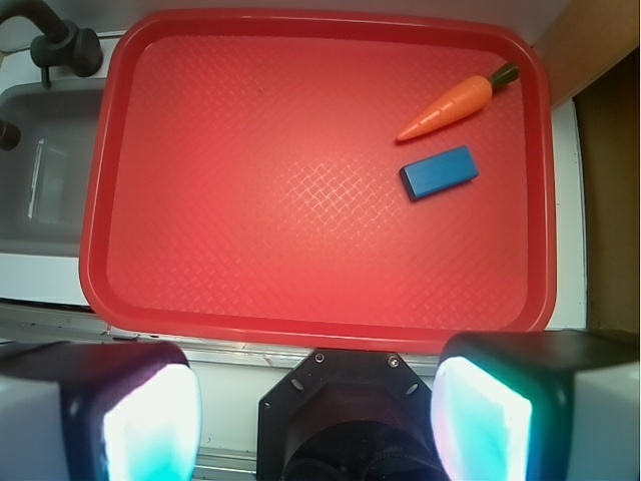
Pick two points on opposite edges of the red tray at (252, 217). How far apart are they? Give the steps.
Actual span ≈ 41.2 cm
Edge pixels: (93, 167), (553, 192)
Span in pixels = √((553 − 93)² + (192 − 167)²) = 461 px
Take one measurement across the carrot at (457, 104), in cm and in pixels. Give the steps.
Actual span ≈ 2.7 cm
Edge pixels: (450, 89), (463, 116)
Span in pixels = √((463 − 450)² + (116 − 89)²) = 30 px
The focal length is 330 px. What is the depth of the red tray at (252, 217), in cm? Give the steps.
Distance = focal length × actual span ÷ span in pixels = 330 × 41.2 ÷ 461 = 29.5 cm
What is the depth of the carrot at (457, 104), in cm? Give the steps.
Distance = focal length × actual span ÷ span in pixels = 330 × 2.7 ÷ 30 = 29.7 cm
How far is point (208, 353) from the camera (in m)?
0.287
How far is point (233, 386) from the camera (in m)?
0.285
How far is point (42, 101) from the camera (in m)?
0.315
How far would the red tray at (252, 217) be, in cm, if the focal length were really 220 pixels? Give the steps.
Distance = focal length × actual span ÷ span in pixels = 220 × 41.2 ÷ 461 = 19.7 cm
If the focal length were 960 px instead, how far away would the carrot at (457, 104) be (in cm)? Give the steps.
Distance = focal length × actual span ÷ span in pixels = 960 × 2.7 ÷ 30 = 86.4 cm
